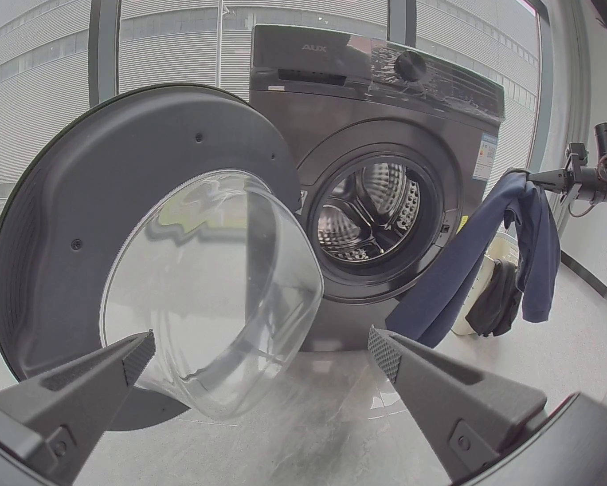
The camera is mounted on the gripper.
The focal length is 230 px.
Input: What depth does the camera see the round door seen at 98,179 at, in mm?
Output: 105 mm
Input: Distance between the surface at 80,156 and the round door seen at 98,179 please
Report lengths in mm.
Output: 19 mm
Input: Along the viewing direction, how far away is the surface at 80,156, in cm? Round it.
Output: 9 cm
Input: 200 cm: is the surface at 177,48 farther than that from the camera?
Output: nope
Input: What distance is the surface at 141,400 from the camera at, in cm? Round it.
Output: 19 cm
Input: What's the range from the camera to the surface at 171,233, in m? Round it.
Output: 0.17 m
